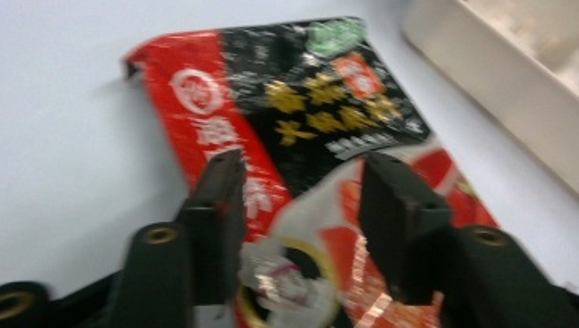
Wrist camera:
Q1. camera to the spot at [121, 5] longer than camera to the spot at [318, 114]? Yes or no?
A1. Yes.

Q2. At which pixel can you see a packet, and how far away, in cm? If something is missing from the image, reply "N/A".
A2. [308, 103], 18.5 cm

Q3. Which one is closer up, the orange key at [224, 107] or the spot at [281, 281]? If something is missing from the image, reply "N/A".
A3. N/A

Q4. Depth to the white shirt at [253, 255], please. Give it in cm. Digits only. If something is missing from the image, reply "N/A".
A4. N/A

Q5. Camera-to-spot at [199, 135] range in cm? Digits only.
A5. 15.9

